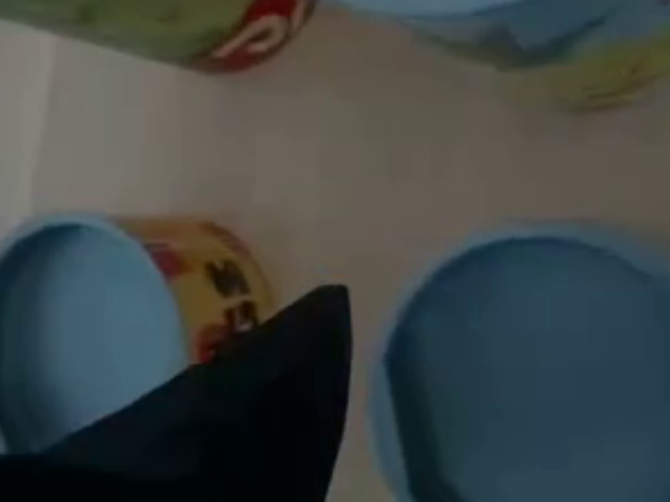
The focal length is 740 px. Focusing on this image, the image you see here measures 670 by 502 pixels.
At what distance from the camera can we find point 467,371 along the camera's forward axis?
0.604 feet

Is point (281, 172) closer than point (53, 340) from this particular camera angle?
No

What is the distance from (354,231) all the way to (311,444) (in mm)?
133

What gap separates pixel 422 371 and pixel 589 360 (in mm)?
42

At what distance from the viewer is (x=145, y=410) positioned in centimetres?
7.0

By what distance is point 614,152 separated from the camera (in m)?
0.19

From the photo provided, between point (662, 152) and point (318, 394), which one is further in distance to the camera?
point (662, 152)

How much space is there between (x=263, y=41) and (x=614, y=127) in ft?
0.31

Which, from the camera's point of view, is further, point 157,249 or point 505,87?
point 505,87

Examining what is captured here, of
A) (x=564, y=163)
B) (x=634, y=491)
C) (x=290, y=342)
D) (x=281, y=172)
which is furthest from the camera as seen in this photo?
(x=281, y=172)

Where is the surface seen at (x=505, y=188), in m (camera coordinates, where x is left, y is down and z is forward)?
(-0.048, -0.017, 0.201)

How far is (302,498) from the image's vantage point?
92 mm

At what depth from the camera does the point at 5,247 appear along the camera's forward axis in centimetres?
17.9

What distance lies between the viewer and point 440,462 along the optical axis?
0.19 meters

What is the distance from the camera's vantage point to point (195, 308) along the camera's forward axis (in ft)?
0.57

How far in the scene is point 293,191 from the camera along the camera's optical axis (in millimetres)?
233

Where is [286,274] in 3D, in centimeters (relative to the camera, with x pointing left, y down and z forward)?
(1.4, 0.7, 23.5)

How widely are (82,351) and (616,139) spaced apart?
144 mm

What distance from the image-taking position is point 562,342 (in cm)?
17.4

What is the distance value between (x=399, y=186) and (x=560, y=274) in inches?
2.40

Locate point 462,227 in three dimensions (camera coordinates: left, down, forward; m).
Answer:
(-0.037, -0.007, 0.207)

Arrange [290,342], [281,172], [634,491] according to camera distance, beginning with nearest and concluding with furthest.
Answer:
[290,342] → [634,491] → [281,172]

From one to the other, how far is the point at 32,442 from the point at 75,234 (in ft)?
0.16
